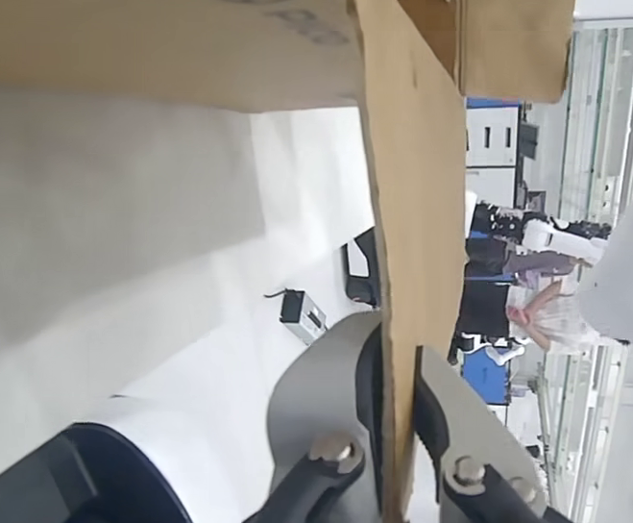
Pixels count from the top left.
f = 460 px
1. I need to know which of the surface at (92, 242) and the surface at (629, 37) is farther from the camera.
The surface at (629, 37)
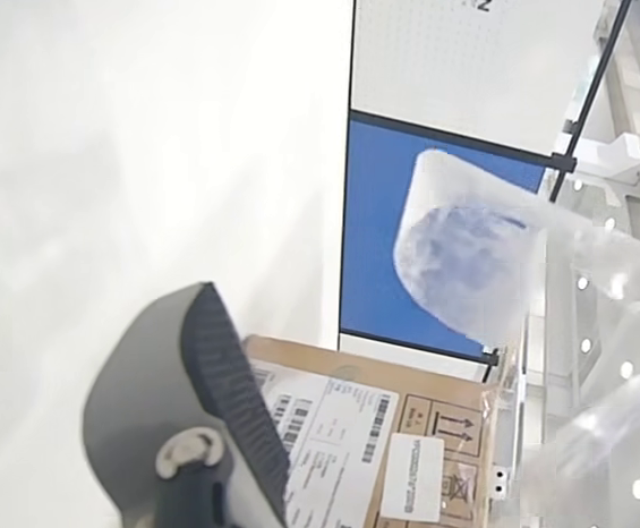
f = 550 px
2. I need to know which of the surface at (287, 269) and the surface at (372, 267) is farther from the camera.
The surface at (372, 267)
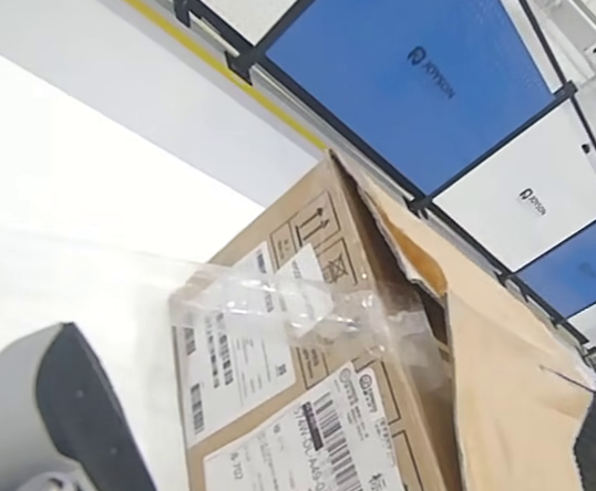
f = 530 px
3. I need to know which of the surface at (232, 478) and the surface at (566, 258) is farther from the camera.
The surface at (566, 258)
